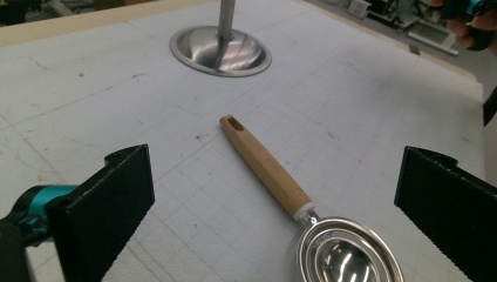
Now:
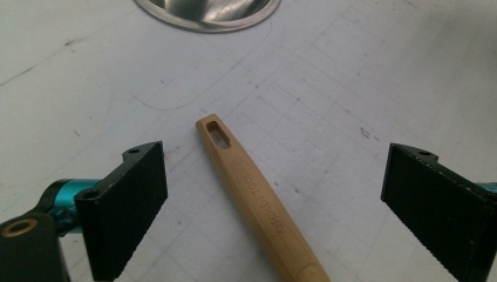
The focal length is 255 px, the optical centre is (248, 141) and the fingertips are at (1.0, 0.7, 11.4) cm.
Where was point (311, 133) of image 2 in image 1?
[295, 133]
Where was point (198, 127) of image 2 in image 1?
[222, 121]
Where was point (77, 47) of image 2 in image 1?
[140, 78]
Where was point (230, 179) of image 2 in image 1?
[244, 146]
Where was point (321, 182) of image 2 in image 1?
[304, 159]
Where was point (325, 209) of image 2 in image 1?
[307, 174]
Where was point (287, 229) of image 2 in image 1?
[285, 177]
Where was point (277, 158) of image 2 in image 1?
[273, 144]
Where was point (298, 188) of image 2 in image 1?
[288, 161]
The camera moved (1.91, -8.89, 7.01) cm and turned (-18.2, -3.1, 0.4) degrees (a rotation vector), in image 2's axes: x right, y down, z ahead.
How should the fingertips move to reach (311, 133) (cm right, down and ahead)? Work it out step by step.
Match in image 1: (295, 133)
Lens distortion: small
With the camera's turn undone = (295, 133) rotated by (18.2, 3.1, -0.4) degrees = (313, 47)
Parallax in y = 47 - 133 = -86 px
Pixels from centre = 47 - 141 = -94 px
Depth = (focal length * move down - pixels from centre * move ahead) / parallax = (255 * (-8.89) - (-94) * 7.01) / (-86) = (-2266.95 - (-658.94)) / (-86) = -1608.01 / (-86) = 18.7 cm
Right of the camera = (x - centre x) * depth / focal length = (311 - 248) * 18.7 / 255 = 4.6 cm
Down from the camera = (y - centre y) * depth / focal length = (133 - 141) * 18.7 / 255 = -0.6 cm
From the fingertips = (right, down, depth) - fingertips = (4.6, -0.6, 18.7) - (1.0, 0.7, 11.4) = (3.6, -1.3, 7.3) cm
Between the fingers? no
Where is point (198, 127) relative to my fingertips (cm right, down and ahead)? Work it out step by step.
Match in image 1: (222, 121)
Lens distortion: small
With the camera's turn undone = (222, 121) rotated by (18.2, 3.1, -0.4) degrees = (234, 35)
Parallax in y = 35 - 127 = -92 px
Pixels from centre = 35 - 141 = -106 px
Depth = (focal length * move down - pixels from centre * move ahead) / parallax = (255 * (-8.89) - (-106) * 7.01) / (-92) = (-2266.95 - (-743.06)) / (-92) = -1523.89 / (-92) = 16.6 cm
Right of the camera = (x - centre x) * depth / focal length = (198 - 248) * 16.6 / 255 = -3.3 cm
Down from the camera = (y - centre y) * depth / focal length = (127 - 141) * 16.6 / 255 = -0.9 cm
From the fingertips = (right, down, depth) - fingertips = (-3.3, -0.9, 16.6) - (1.0, 0.7, 11.4) = (-4.3, -1.6, 5.2) cm
Between the fingers? no
